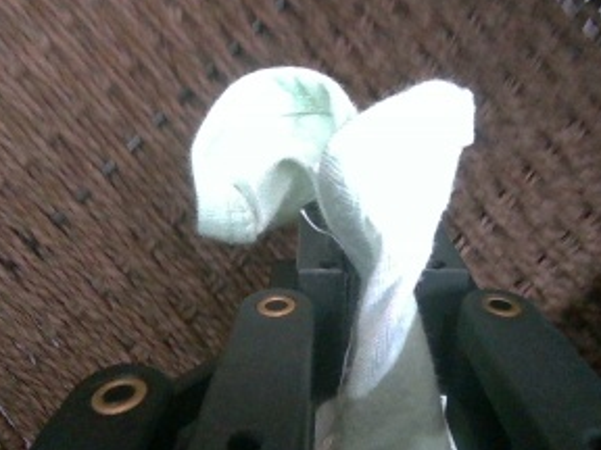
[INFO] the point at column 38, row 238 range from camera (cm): 16
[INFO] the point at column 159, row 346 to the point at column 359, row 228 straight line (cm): 11
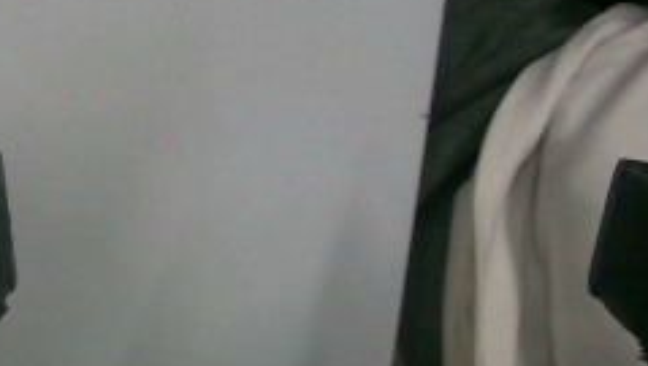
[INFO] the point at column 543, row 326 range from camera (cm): 19
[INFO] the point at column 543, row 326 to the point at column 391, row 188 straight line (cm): 7
